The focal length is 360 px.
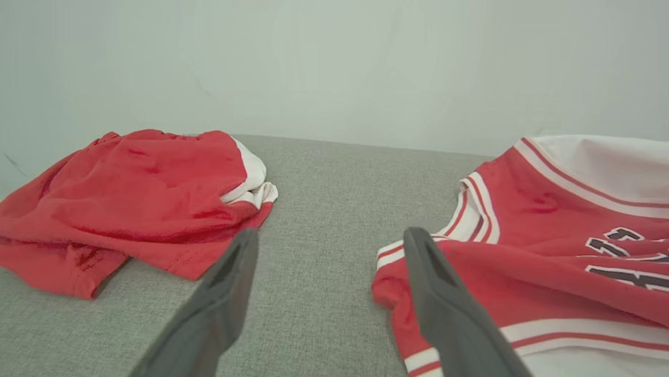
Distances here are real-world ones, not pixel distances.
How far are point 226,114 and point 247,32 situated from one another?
0.471 feet

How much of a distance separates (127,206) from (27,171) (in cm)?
70.9

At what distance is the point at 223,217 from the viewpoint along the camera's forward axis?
0.271 meters

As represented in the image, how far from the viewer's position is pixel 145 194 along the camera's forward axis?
30.7 cm

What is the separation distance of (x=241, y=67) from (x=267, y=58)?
0.049 m

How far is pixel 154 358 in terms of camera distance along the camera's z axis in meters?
0.062

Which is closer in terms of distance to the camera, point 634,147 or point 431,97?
point 634,147

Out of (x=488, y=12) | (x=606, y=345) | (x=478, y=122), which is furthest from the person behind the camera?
(x=478, y=122)

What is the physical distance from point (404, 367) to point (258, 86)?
55.5cm

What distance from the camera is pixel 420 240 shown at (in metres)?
0.100

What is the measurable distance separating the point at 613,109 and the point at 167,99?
2.527ft

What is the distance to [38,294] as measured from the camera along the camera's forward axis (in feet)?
0.749

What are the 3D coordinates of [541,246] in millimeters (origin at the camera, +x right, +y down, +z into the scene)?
(156, 44, 265)

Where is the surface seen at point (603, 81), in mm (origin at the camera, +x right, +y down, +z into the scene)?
(427, -170, 580)

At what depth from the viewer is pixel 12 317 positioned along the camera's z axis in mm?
212

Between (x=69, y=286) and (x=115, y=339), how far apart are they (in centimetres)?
5.5

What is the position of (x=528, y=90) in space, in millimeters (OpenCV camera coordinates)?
(316, -159, 598)

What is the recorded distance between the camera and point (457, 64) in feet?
1.947

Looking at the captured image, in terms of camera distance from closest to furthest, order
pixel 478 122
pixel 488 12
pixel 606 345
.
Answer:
1. pixel 606 345
2. pixel 488 12
3. pixel 478 122

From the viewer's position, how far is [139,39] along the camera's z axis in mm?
624

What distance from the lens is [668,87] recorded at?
22.53 inches

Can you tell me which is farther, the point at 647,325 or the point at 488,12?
the point at 488,12
